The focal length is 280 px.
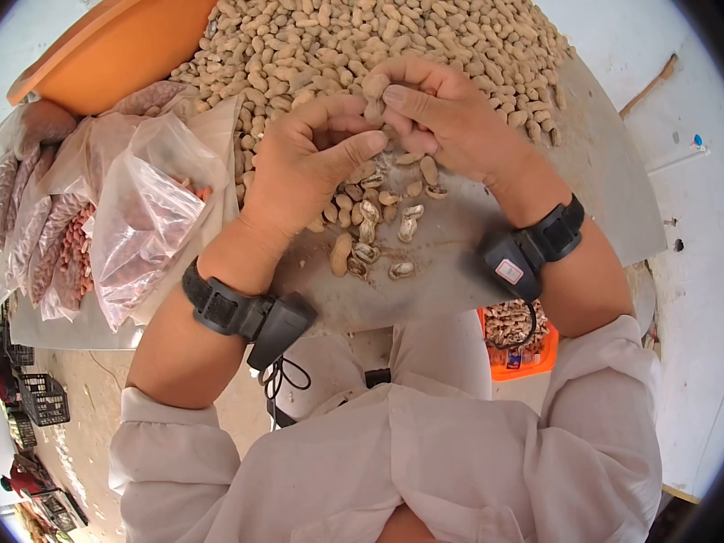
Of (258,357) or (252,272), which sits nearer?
(252,272)

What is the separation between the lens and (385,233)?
0.843 feet

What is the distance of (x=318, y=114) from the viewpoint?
6.70 inches

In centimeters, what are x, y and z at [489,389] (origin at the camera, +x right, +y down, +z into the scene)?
(26.3, 23.9, 48.5)

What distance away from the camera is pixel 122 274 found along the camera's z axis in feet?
0.699

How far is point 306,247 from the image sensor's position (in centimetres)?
25.2

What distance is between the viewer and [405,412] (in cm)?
24.2

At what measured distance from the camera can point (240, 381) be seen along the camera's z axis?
36.45 inches

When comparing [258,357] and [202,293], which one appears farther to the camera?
[258,357]

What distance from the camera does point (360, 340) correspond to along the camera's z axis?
1005 mm

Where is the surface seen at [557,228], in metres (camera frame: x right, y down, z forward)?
(0.152, -0.033, 0.173)

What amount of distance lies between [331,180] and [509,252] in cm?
14.9

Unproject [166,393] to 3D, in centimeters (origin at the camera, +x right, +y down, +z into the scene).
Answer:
(-16.4, 10.5, 17.4)

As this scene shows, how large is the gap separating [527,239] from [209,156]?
0.310 metres

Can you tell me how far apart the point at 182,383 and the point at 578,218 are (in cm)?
34.6

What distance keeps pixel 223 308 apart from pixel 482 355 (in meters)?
0.492

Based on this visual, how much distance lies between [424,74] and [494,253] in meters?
0.147

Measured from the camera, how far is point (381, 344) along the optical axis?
1.031m

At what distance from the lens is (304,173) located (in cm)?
16.8

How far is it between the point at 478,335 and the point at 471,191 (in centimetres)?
34.2
